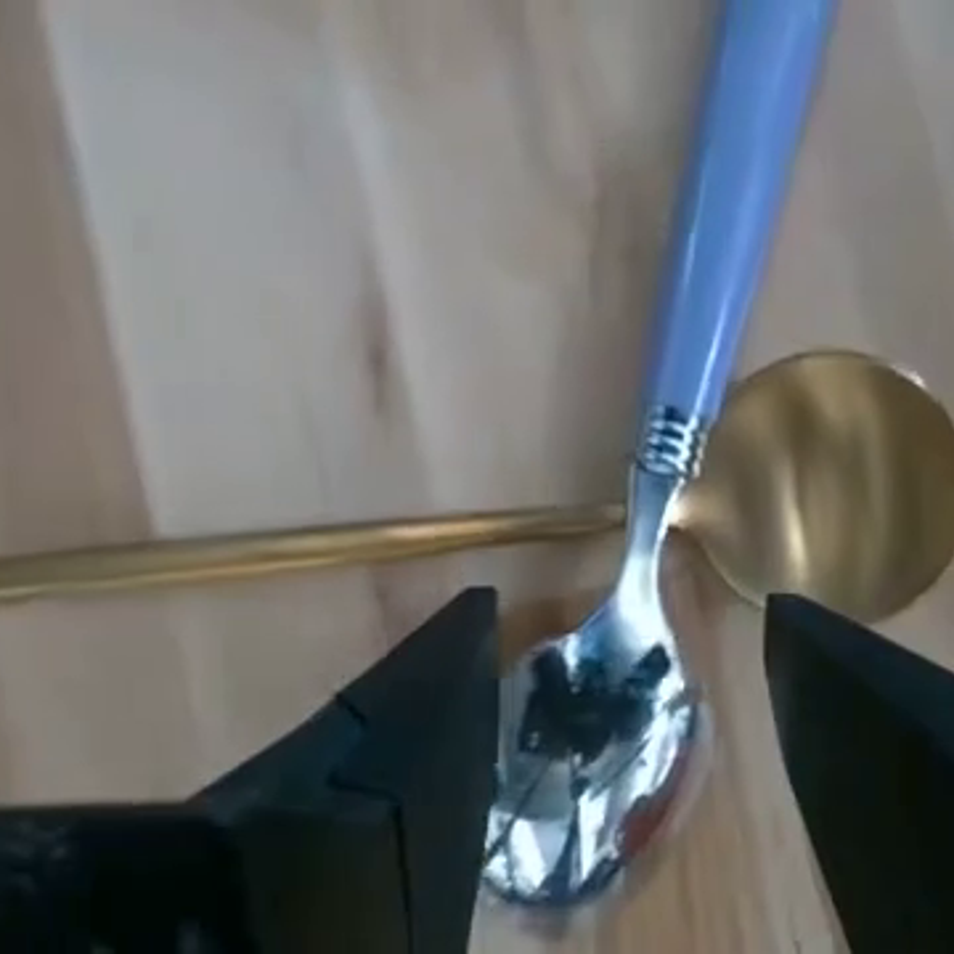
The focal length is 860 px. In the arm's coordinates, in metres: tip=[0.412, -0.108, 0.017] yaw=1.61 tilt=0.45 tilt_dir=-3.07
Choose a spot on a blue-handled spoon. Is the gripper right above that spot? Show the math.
Blue-handled spoon: at (600, 730)
Spot straight below the gripper: (648, 614)
Offset right in the image ~ -0.007 m
Offset up in the image ~ -0.018 m
Image right, in the arm's axes = (cos(yaw), sin(yaw)) = (cos(1.61), sin(1.61)) = (-0.039, 0.999)
Image up, in the arm's axes = (-sin(yaw), cos(yaw)) = (-0.999, -0.039)
Move = offset right * image right + offset up * image up = -0.007 * (-0.039, 0.999) + (-0.018) * (-0.999, -0.039) = (0.018, -0.006) m
Target = tip + move = (0.412, -0.108) + (0.018, -0.006) = (0.430, -0.114) m
Distance to move = sqrt(0.018**2 + (-0.006)**2) = 0.019 m
Lined up (within 0.02 m)? 0.019 < 0.02, so yes
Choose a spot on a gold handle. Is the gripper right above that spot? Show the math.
Gold handle: at (247, 555)
Spot straight below the gripper: (648, 614)
Offset right in the image ~ -0.062 m
Offset up in the image ~ 0.007 m
Image right, in the arm's axes = (cos(yaw), sin(yaw)) = (cos(1.61), sin(1.61)) = (-0.039, 0.999)
Image up, in the arm's axes = (-sin(yaw), cos(yaw)) = (-0.999, -0.039)
Move = offset right * image right + offset up * image up = -0.062 * (-0.039, 0.999) + 0.007 * (-0.999, -0.039) = (-0.005, -0.062) m
Target = tip + move = (0.412, -0.108) + (-0.005, -0.062) = (0.407, -0.170) m
Distance to move = sqrt((-0.005)**2 + (-0.062)**2) = 0.062 m
Lined up (within 0.02 m)? 0.062 >= 0.02, so no
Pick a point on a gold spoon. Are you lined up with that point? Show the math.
Gold spoon: at (830, 494)
Spot straight below the gripper: (648, 614)
Offset right in the image ~ 0.028 m
Offset up in the image ~ 0.017 m
Image right, in the arm's axes = (cos(yaw), sin(yaw)) = (cos(1.61), sin(1.61)) = (-0.039, 0.999)
Image up, in the arm's axes = (-sin(yaw), cos(yaw)) = (-0.999, -0.039)
Move = offset right * image right + offset up * image up = 0.028 * (-0.039, 0.999) + 0.017 * (-0.999, -0.039) = (-0.018, 0.027) m
Target = tip + move = (0.412, -0.108) + (-0.018, 0.027) = (0.394, -0.081) m
Distance to move = sqrt((-0.018)**2 + 0.027**2) = 0.032 m
Lined up (within 0.02 m)? 0.032 >= 0.02, so no
